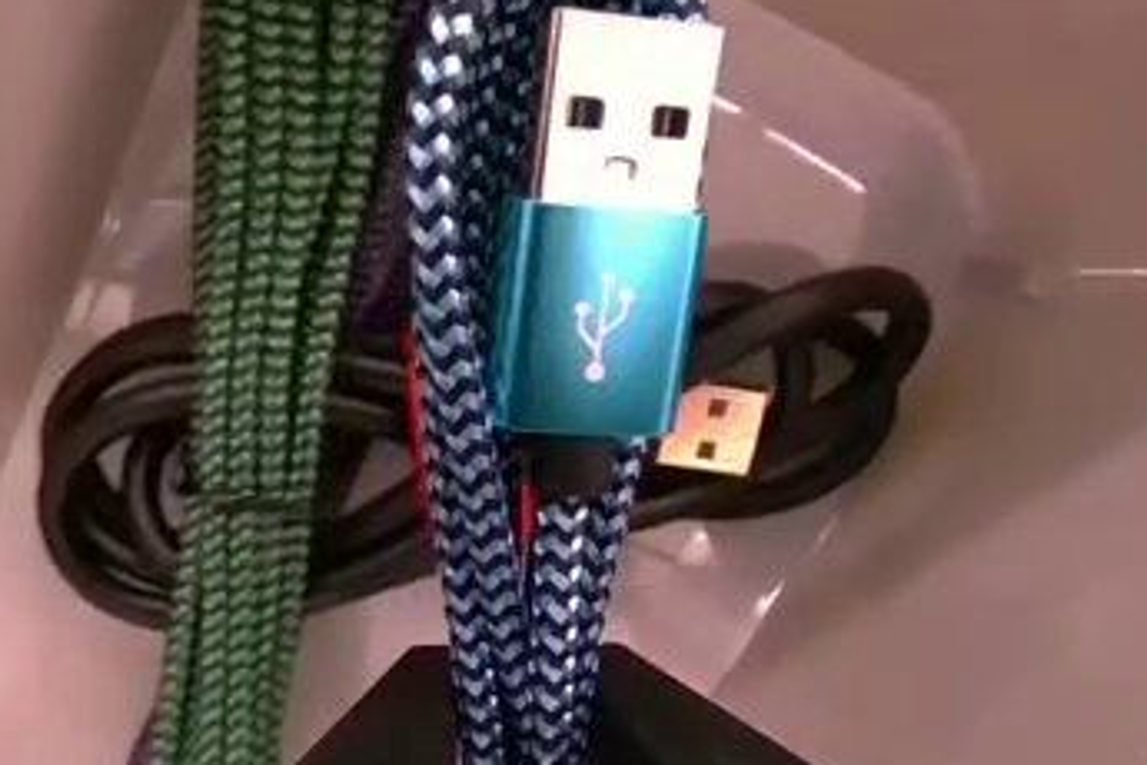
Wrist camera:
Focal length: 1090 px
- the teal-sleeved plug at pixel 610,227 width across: 1.5 cm
